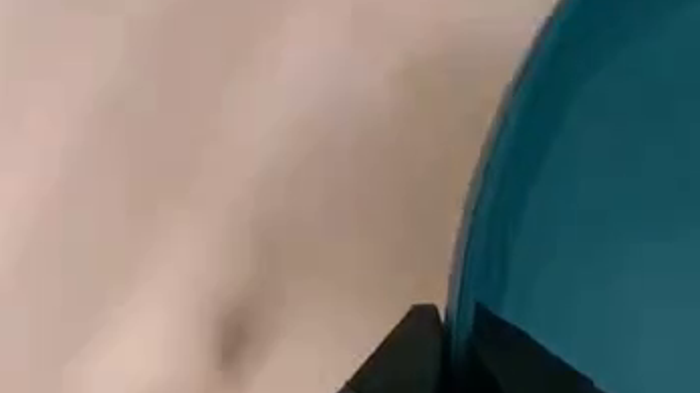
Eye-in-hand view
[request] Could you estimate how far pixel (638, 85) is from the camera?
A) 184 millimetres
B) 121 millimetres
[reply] B) 121 millimetres
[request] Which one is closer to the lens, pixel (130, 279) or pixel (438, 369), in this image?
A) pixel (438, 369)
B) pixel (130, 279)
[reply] A) pixel (438, 369)
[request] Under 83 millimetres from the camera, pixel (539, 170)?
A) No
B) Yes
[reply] A) No
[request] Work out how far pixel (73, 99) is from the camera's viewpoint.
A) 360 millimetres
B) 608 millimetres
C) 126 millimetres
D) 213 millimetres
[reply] D) 213 millimetres
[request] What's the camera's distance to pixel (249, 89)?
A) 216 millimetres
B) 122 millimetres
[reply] A) 216 millimetres
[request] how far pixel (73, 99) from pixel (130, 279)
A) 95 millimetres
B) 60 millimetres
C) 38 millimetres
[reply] B) 60 millimetres
